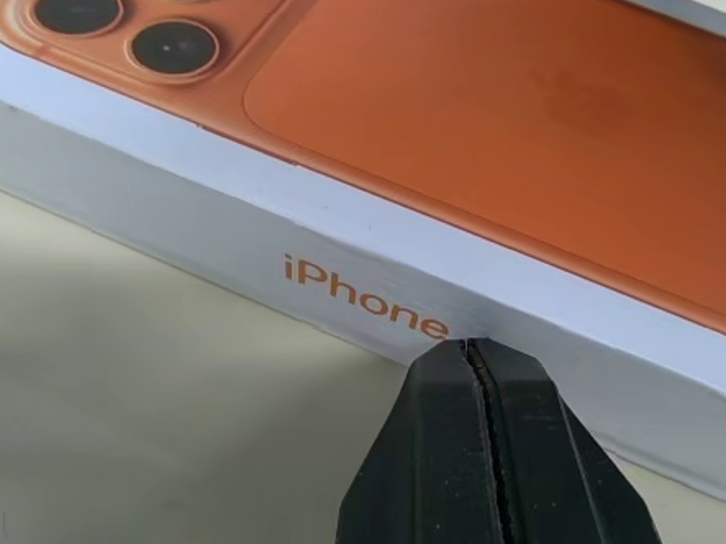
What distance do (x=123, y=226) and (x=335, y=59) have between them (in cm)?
4.5

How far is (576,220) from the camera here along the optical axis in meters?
0.094

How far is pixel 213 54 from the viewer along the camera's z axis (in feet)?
0.349

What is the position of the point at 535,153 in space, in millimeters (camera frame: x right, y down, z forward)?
(27, -19, 101)

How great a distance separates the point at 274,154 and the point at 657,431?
70mm

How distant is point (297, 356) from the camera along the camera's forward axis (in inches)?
4.35

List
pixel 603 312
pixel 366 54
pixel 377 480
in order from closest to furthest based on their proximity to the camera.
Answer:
1. pixel 377 480
2. pixel 603 312
3. pixel 366 54

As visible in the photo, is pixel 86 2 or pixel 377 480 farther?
pixel 86 2

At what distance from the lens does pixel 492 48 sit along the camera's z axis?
11.4 centimetres

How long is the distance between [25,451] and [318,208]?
2.29 inches

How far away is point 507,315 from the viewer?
85 millimetres

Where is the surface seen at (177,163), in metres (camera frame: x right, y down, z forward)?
(-0.025, -0.015, 0.092)

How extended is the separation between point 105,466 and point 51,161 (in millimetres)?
48

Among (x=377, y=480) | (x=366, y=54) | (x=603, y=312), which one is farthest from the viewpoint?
(x=366, y=54)

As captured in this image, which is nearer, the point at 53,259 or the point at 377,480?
the point at 377,480

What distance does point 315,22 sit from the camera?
11.3 cm

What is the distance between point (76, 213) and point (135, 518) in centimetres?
5.4

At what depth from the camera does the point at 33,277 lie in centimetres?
11.5

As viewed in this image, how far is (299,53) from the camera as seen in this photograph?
0.109 m

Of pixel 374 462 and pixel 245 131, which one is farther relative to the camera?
pixel 245 131

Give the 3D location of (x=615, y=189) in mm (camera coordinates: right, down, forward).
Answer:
(39, -13, 98)

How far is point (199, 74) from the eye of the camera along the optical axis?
0.104m

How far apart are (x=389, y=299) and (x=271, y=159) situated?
1.03 inches
